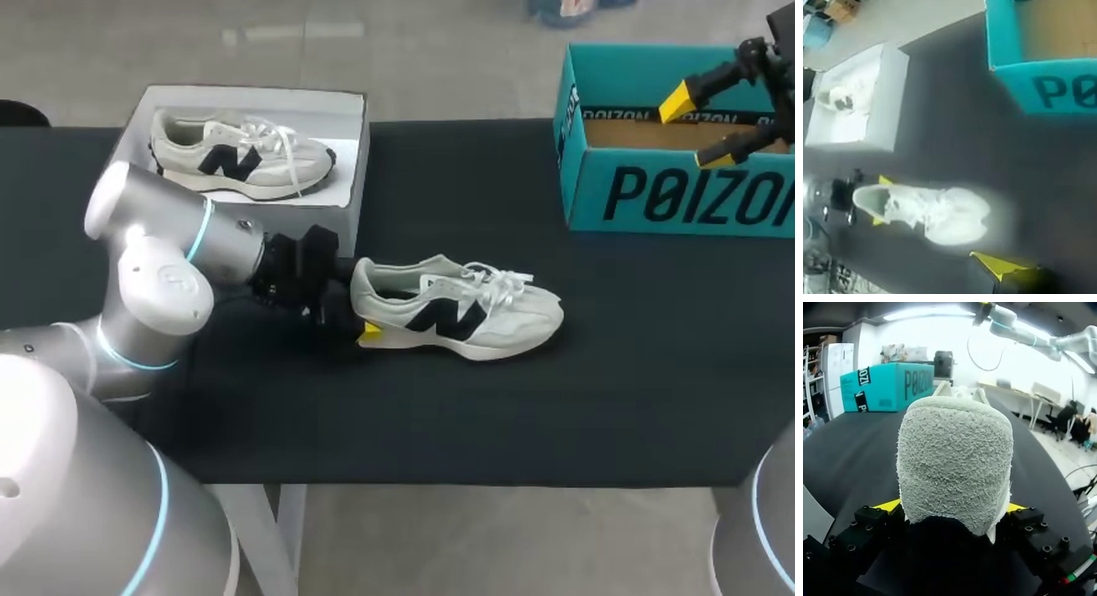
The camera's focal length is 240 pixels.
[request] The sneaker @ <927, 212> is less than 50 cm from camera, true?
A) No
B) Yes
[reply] B)
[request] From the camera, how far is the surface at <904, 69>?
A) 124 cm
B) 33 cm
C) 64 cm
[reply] C)
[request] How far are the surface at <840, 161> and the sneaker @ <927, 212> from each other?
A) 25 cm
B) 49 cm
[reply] B)
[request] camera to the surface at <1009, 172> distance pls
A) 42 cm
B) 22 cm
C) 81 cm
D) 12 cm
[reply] A)
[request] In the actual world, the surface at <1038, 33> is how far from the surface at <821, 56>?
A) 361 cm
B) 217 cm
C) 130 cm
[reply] A)
